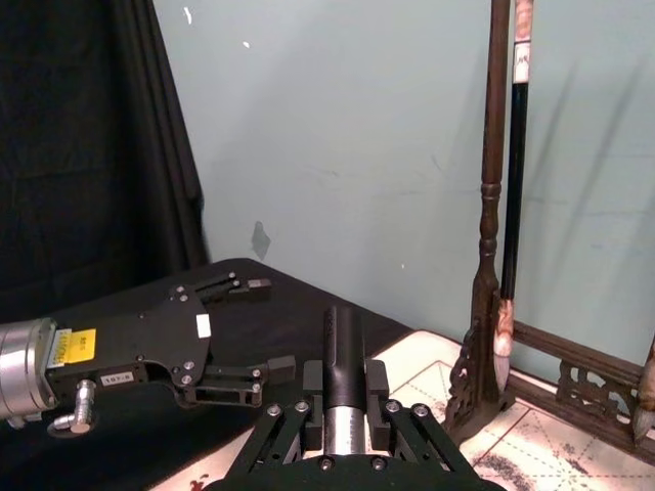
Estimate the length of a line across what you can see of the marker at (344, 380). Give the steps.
Actual size ≈ 1.6 cm
Edges: (323, 380), (365, 380)
Size in the image = 365 - 323 = 42 px
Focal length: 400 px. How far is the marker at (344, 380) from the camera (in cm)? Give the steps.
Distance = focal length * actual size / size in the image = 400 * 1.6 / 42 = 15.2 cm
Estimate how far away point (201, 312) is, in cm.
28.0
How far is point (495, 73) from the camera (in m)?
0.237
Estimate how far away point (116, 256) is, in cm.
80.8
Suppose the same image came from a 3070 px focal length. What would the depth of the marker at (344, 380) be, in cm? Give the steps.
Distance = focal length * actual size / size in the image = 3070 * 1.6 / 42 = 117.0 cm
